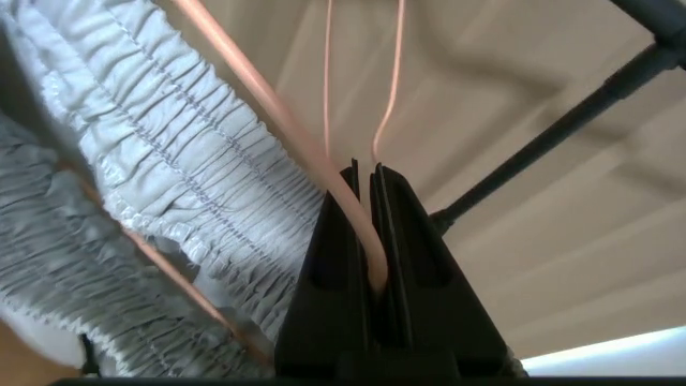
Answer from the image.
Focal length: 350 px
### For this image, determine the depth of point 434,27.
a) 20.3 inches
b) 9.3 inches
a) 20.3 inches

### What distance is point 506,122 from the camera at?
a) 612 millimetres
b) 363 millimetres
a) 612 millimetres

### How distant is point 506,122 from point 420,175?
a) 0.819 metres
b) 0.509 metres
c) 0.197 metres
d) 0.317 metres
c) 0.197 metres

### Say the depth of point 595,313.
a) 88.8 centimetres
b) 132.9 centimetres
a) 88.8 centimetres

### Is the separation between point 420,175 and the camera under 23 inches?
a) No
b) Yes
a) No

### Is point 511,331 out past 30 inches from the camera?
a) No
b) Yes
b) Yes

